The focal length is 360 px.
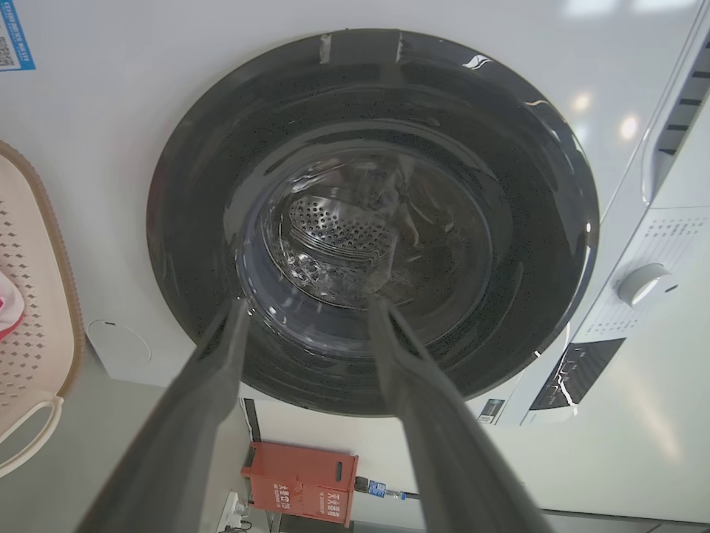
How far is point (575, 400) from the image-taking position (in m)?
0.60

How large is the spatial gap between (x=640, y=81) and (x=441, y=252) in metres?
0.24

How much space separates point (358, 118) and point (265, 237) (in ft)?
0.62

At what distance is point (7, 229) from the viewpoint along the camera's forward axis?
34.9 centimetres

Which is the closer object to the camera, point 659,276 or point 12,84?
point 12,84

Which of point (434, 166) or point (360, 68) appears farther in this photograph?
point (434, 166)

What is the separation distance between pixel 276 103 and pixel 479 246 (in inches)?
10.84

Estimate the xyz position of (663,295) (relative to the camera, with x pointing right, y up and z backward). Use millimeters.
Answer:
(393, -38, -493)

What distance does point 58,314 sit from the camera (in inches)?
15.63

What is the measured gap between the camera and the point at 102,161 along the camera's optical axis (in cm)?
38.3

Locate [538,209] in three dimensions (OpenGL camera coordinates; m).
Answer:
(0.185, 0.058, -0.390)

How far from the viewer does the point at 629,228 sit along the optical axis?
0.42 m

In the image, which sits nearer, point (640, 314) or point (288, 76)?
point (288, 76)

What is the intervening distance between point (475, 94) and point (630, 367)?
57.3 centimetres

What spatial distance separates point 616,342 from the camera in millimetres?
544

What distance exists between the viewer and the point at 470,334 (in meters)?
0.50

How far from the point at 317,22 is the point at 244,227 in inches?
8.79

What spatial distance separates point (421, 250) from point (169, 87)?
0.34 meters

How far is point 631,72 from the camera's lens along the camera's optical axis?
1.090 feet

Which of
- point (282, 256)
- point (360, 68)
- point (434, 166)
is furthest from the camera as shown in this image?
point (282, 256)

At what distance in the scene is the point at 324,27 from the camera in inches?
12.44

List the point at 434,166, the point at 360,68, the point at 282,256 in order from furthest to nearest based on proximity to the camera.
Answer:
the point at 282,256 → the point at 434,166 → the point at 360,68

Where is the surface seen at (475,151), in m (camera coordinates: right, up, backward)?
(0.114, 0.110, -0.364)
